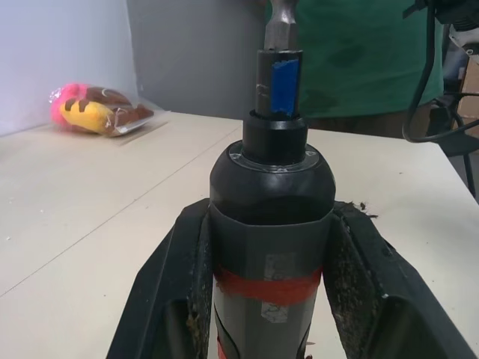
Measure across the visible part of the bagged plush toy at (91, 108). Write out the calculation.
Physical size ~ 21.2 cm
Endpoints: (51, 102), (148, 118)
Size in pixels = sqrt((148 - 51)**2 + (118 - 102)**2) = 98 px
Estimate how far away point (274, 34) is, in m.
0.069
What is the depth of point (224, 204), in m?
0.074
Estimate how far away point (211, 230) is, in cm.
8.0
